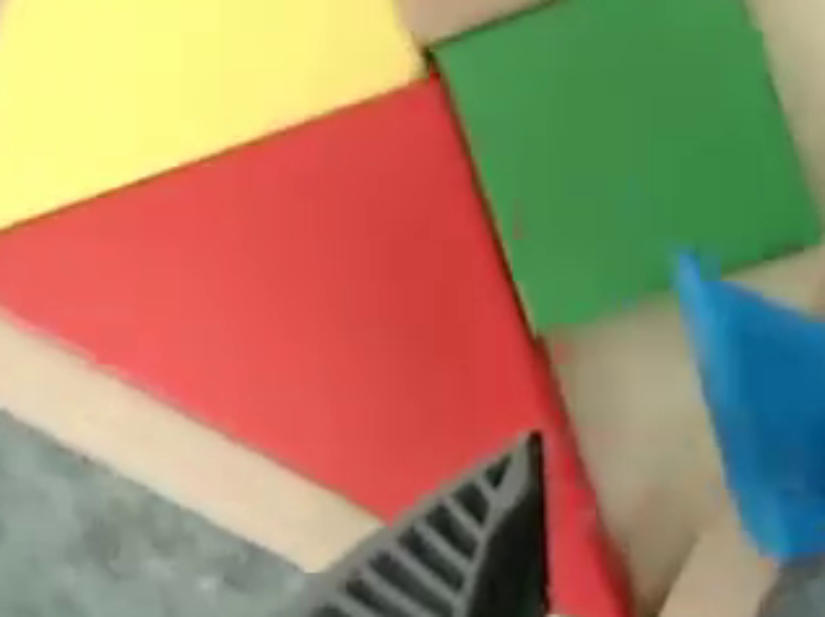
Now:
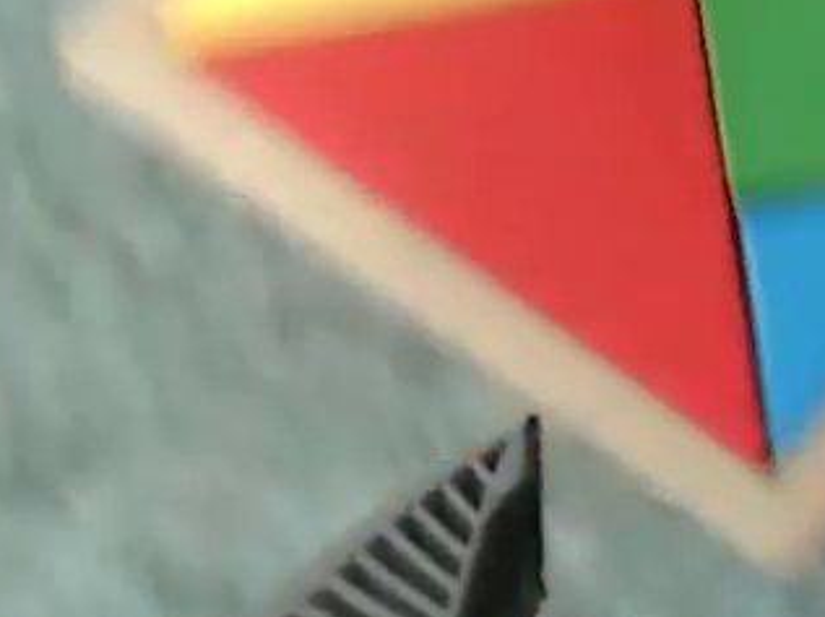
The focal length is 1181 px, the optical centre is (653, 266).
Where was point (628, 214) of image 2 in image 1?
[425, 371]
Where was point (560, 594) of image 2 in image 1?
out of view
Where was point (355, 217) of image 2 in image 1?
[138, 421]
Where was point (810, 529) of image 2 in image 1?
out of view
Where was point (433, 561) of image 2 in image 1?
on the gripper
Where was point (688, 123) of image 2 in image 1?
[471, 261]
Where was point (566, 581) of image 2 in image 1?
out of view
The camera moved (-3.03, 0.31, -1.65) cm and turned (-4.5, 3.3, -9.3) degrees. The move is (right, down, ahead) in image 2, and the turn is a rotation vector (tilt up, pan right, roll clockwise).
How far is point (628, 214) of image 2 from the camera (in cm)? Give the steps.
Match in image 1: (425, 371)
Lens distortion: small
Without the rotation = (425, 371) rotated by (4.5, -3.3, 9.3) degrees = (348, 235)
Parallax in x = 348 − 628 = -280 px
Pixels from centre = 348 − 653 = -305 px
Depth = (focal length × move right − pixels from centre × move ahead) ÷ parallax = (1181 × (-3.03) − (-305) × (-1.65)) ÷ (-280) = (-3578.43 − 503.25) ÷ (-280) = -4081.68 ÷ (-280) = 14.6 cm
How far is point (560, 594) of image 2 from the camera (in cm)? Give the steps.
Match in image 1: out of view, so can't triangulate
Depth ≈ 16.1 cm
